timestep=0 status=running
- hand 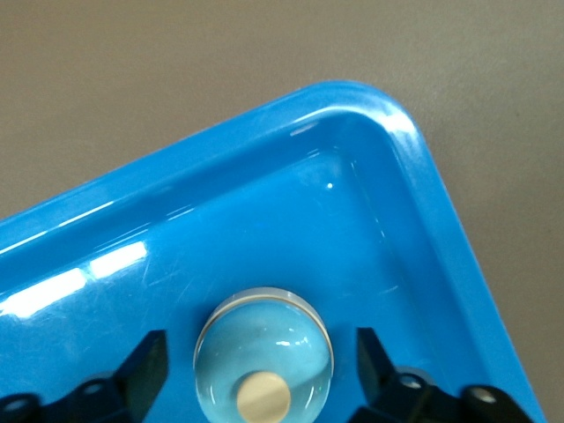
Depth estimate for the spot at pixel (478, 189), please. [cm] 17.4 cm
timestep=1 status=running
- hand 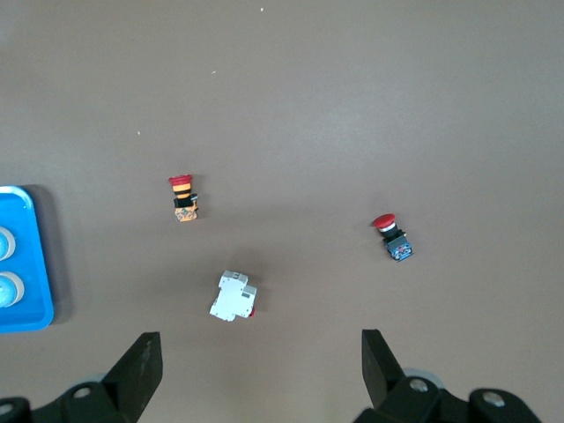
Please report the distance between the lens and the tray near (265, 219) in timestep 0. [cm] 16.8 cm
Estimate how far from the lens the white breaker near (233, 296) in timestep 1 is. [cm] 58.9 cm
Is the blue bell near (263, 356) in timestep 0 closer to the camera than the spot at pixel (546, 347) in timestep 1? yes
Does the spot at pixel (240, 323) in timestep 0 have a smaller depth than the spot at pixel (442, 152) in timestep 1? yes
